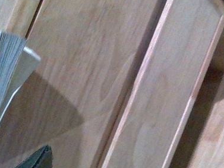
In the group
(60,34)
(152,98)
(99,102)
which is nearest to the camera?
(60,34)

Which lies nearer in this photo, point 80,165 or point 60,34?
point 60,34

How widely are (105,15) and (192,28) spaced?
6.17 inches

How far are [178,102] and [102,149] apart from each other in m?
0.146

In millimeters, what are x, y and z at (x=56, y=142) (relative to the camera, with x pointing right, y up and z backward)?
(-57, -60, -241)

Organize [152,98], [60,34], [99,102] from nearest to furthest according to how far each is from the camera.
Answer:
1. [60,34]
2. [99,102]
3. [152,98]

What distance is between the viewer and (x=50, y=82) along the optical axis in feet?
0.730

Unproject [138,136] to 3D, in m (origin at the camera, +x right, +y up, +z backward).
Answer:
(0.036, -0.072, -0.322)

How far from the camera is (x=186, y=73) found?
356 mm

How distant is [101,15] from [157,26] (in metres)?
0.087

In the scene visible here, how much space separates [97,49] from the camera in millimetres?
246

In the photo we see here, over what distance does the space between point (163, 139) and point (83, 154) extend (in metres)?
0.145

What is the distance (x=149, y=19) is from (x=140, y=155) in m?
0.188

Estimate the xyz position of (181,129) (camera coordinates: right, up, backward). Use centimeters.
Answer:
(11.7, -7.6, -38.5)

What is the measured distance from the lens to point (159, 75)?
0.320 m

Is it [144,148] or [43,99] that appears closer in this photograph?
[43,99]

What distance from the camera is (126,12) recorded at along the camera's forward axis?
0.258 m

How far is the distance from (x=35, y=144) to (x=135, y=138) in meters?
0.141

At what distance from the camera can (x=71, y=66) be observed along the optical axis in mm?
232

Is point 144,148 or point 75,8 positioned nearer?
point 75,8

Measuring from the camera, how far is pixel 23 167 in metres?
0.082

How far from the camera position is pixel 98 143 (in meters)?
0.279

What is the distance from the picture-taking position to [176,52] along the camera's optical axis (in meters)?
0.329
